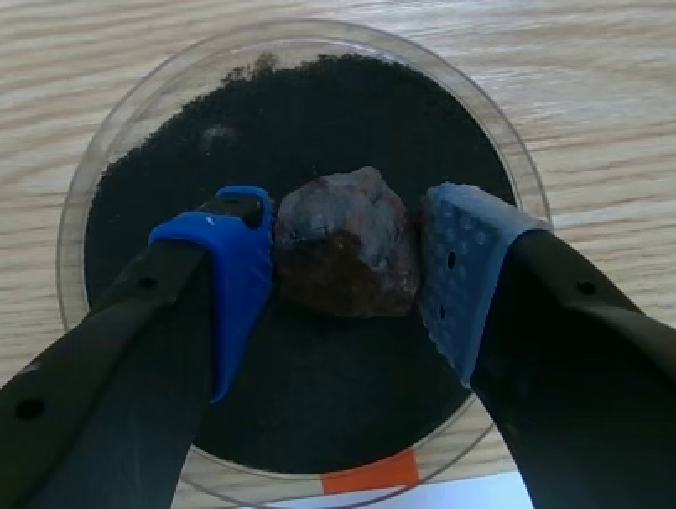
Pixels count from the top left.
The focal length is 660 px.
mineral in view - yes
